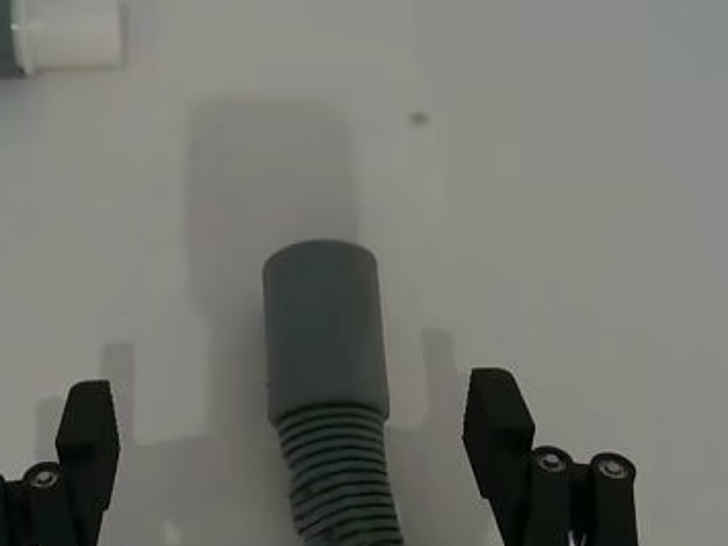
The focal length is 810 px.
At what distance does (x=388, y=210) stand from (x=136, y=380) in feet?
0.235

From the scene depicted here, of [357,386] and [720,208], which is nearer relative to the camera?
[357,386]

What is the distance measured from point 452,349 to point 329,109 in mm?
68

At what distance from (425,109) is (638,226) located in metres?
0.059

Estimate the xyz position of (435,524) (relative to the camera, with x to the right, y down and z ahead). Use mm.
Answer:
(15, 53, 169)

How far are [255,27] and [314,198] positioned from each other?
2.04 inches

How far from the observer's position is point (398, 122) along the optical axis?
206mm

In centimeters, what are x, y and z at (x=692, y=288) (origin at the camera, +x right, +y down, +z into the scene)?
(7.6, 0.4, 19.9)

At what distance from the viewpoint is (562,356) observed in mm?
188

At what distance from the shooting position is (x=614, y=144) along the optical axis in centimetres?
21.2

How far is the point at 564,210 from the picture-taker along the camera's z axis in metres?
0.203

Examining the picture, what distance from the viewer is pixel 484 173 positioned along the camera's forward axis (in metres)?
0.204

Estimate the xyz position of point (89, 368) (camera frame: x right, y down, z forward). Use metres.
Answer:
(-0.060, 0.021, 0.171)

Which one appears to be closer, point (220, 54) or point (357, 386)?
point (357, 386)

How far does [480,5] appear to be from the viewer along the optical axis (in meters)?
0.224

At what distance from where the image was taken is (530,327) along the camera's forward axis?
190 mm

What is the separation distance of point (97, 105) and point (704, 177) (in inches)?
5.97

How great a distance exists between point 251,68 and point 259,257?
53mm

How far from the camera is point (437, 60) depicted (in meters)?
0.215

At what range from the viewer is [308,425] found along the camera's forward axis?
14.4cm

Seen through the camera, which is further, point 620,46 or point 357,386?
point 620,46
